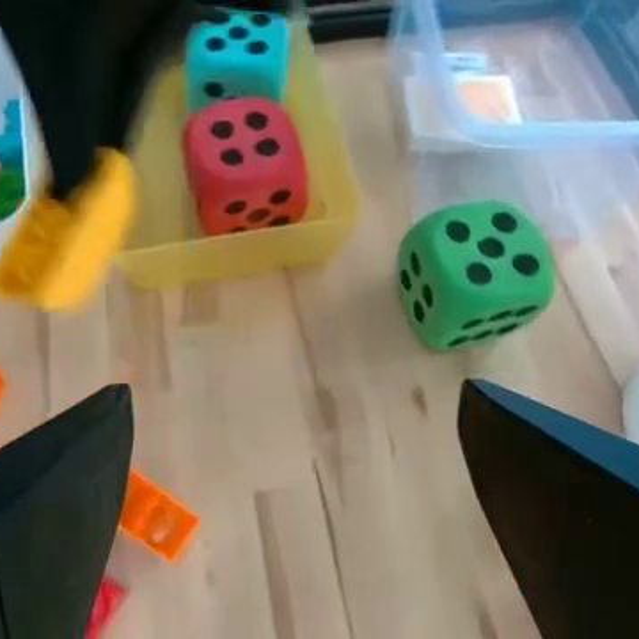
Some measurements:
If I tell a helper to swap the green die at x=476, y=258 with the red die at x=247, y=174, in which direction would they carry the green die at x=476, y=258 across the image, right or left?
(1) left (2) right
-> (1) left
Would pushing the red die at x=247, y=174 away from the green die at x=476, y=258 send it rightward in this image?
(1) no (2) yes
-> (1) no
